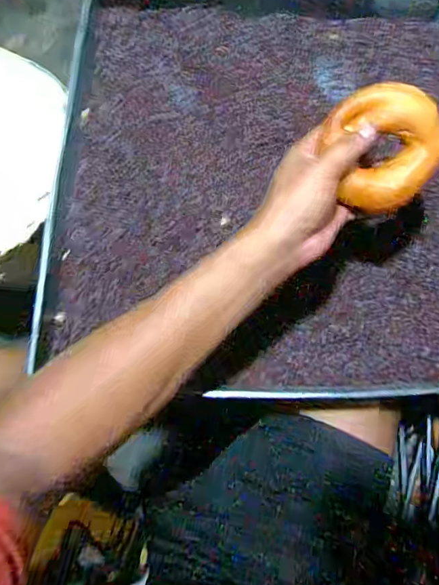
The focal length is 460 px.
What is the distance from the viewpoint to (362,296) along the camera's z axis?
0.497m

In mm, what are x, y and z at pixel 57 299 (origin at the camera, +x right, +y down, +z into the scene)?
(-167, 2, 527)

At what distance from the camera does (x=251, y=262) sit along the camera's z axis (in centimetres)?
35.5

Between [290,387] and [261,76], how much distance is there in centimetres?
37.0

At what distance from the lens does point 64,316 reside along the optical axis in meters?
0.526

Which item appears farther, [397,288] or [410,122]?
[397,288]

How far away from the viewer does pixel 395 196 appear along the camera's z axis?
364 millimetres

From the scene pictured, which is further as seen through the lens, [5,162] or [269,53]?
[5,162]

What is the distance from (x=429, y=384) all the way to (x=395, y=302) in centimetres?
8.9

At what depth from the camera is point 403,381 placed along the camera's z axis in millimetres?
484

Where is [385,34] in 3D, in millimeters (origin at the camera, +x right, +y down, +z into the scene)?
(214, -335, 532)

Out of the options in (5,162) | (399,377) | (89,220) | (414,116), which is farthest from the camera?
(5,162)

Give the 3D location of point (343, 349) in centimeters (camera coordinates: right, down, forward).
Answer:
(13.4, 5.8, 49.9)

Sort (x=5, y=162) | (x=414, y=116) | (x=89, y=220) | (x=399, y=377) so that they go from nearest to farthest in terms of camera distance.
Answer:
(x=414, y=116)
(x=399, y=377)
(x=89, y=220)
(x=5, y=162)

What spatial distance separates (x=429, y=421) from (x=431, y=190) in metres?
0.270

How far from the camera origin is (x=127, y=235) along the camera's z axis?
1.755 feet

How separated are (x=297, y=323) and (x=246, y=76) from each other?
0.312 meters

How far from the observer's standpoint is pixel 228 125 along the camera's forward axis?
54.1 centimetres

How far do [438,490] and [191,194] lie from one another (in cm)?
43.4

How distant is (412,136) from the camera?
342 mm

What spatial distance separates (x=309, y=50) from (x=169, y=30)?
185mm

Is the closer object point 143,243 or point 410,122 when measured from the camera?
point 410,122

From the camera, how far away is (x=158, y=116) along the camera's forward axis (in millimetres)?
554
